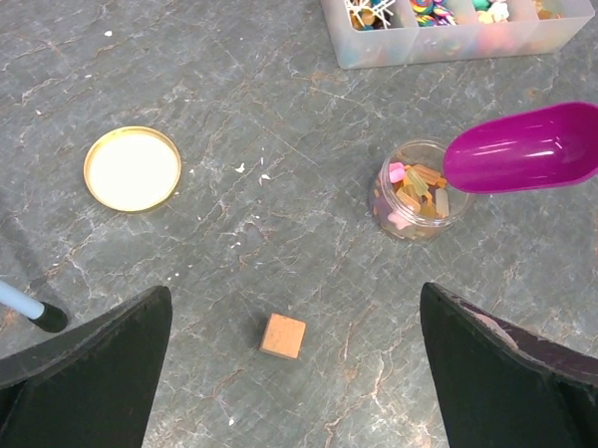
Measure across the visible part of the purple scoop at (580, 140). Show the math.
Actual size ≈ 5.5 cm
Edges: (571, 103), (589, 178)
Size in pixels = √((589 - 571)² + (178 - 103)²) = 77 px
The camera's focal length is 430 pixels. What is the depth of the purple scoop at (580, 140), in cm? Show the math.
Distance from the camera = focal length × actual size / size in pixels = 430 × 5.5 / 77 = 30.7 cm
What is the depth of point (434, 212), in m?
0.41
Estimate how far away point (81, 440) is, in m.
0.09
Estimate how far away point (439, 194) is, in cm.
42.5
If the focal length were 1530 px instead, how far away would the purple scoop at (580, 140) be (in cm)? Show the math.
Distance from the camera = focal length × actual size / size in pixels = 1530 × 5.5 / 77 = 109.3 cm
